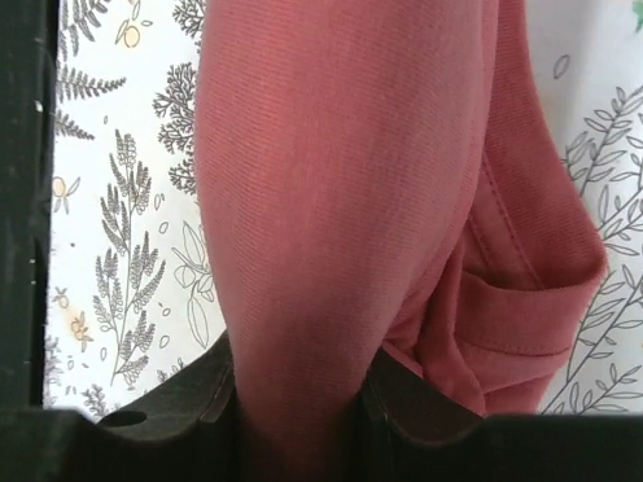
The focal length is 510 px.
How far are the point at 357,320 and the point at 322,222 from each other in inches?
0.76

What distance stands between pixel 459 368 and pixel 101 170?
0.515 ft

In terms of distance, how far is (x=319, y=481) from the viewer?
0.098m

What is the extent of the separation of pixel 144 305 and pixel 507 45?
0.161 meters

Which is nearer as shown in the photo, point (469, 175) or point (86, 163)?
point (469, 175)

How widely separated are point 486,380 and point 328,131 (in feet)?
0.320

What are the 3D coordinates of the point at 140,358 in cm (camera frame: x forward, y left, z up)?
(21.3, 7.7, -5.0)

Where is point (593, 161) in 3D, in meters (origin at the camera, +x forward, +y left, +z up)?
(0.138, -0.072, 0.021)

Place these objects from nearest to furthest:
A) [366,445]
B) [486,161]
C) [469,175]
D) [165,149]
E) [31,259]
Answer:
[366,445] → [469,175] → [486,161] → [165,149] → [31,259]

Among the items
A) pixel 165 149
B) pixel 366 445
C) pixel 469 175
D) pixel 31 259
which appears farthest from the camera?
pixel 31 259

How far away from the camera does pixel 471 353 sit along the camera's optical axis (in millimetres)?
143

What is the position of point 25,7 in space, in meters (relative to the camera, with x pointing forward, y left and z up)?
(0.209, 0.123, 0.097)

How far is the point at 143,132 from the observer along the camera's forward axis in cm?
19.4

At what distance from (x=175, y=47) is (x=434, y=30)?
0.129 m

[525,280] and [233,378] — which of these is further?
[525,280]

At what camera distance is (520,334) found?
0.139 m

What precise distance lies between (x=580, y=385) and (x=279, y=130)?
122 millimetres

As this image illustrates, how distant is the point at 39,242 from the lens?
0.228m

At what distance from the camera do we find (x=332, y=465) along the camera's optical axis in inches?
3.84

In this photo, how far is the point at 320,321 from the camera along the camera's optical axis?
3.35 inches

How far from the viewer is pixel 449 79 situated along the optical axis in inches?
3.39

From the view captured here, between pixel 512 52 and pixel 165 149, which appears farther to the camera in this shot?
pixel 165 149

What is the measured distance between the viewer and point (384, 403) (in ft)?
0.268
